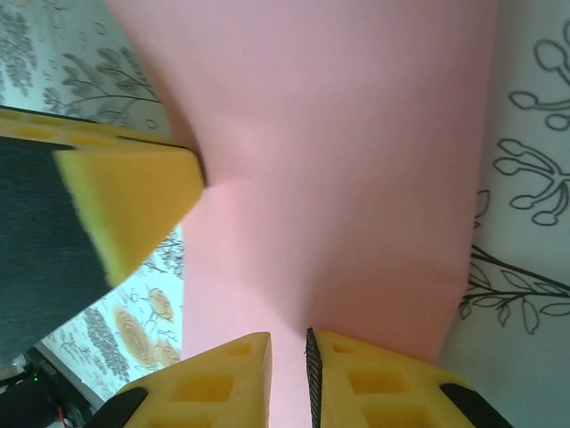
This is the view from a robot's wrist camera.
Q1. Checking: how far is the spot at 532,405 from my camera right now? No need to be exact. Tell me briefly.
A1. The depth is 7 centimetres.

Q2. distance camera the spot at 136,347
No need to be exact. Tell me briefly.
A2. Approximately 21 centimetres.

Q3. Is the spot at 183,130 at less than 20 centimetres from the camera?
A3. yes

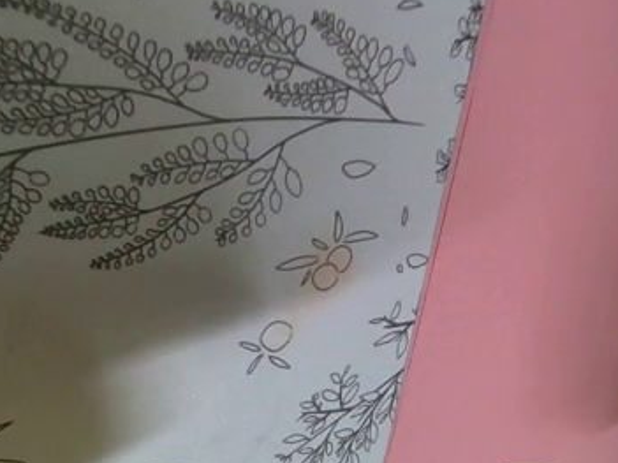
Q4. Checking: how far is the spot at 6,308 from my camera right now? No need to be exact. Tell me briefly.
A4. The depth is 9 centimetres.

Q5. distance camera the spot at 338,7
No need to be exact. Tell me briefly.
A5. Approximately 10 centimetres.

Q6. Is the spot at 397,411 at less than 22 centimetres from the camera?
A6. yes

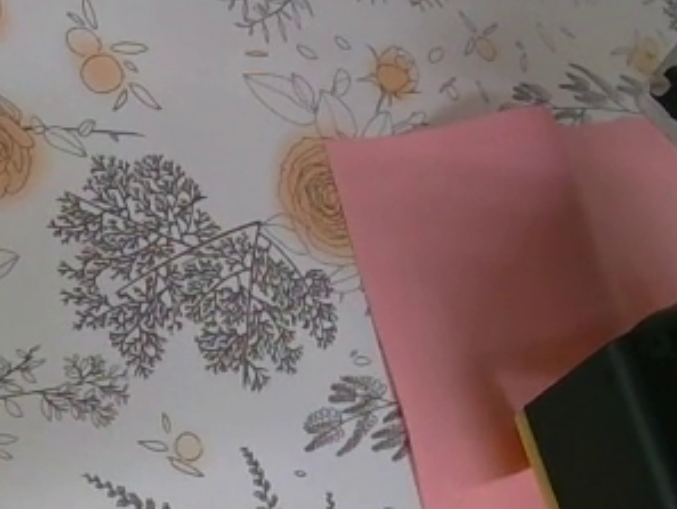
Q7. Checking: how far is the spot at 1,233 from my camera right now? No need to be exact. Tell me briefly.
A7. The depth is 21 centimetres.

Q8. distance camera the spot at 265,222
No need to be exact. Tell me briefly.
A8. Approximately 25 centimetres.

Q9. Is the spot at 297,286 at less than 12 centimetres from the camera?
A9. no

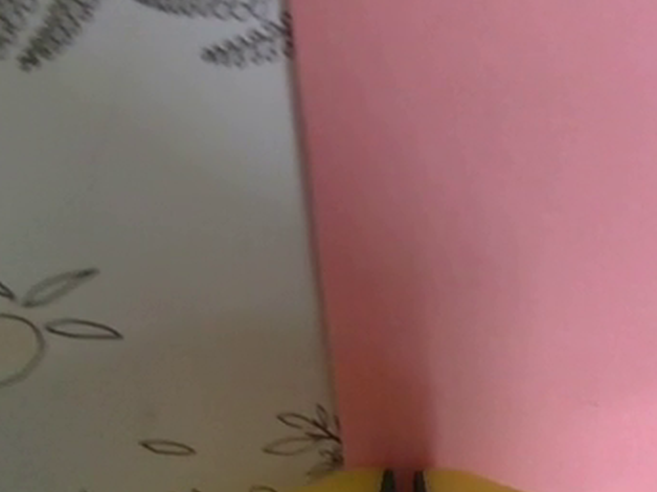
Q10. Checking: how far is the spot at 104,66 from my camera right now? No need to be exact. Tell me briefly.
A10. The depth is 7 centimetres.

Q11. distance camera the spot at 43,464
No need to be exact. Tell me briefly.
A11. Approximately 8 centimetres.

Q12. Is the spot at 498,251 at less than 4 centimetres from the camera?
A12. no

